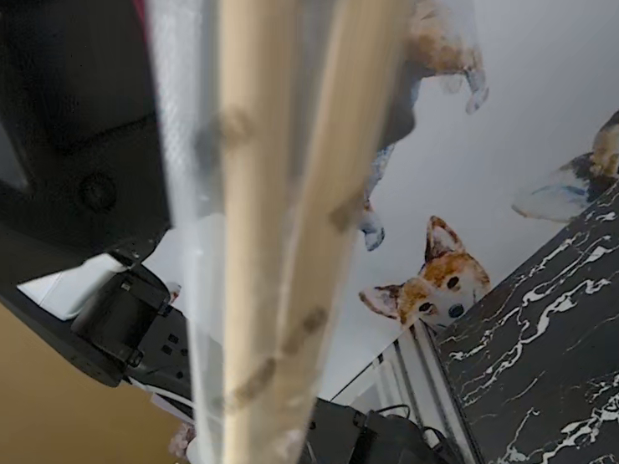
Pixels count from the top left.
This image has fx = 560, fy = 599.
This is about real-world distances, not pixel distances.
Query: For the log: distance between the spot at pixel (144,438) and the spot at pixel (559,421)?
Result: 74.2 cm
Query: Taking 50 cm as the threshold, is the spot at pixel (107,435) beyond it from the camera?
Result: yes
Query: Is it the spot at pixel (556,88) or the spot at pixel (559,421) that's closer to the camera?
Result: the spot at pixel (559,421)
Query: The spot at pixel (425,443) or the spot at pixel (144,438): which one is nearer the camera?
Result: the spot at pixel (425,443)
Query: How far from the camera would you say the spot at pixel (216,345) is?
Result: 6.2 cm
Query: How much is the distance from the spot at pixel (107,435) to the spot at pixel (425,443)?
Result: 72.3 cm
Query: Where along the depth axis is the spot at pixel (59,405), counting from the camera?
Result: 95.7 cm
